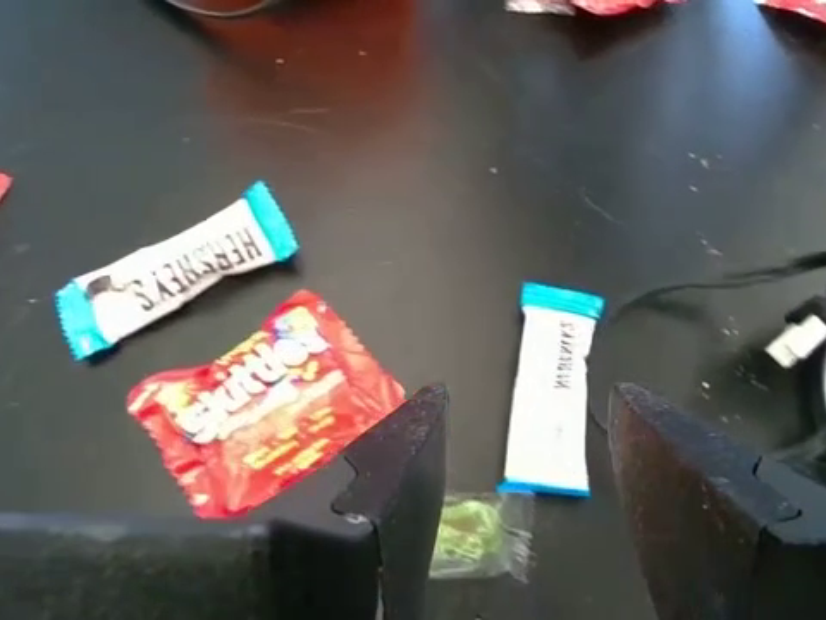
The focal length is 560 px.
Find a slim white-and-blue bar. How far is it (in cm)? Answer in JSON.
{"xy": [553, 388], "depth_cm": 21.2}
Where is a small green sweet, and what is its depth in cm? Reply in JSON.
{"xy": [480, 533], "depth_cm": 18.5}
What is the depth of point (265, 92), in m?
0.282
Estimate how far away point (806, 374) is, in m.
0.240
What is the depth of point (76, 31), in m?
0.288
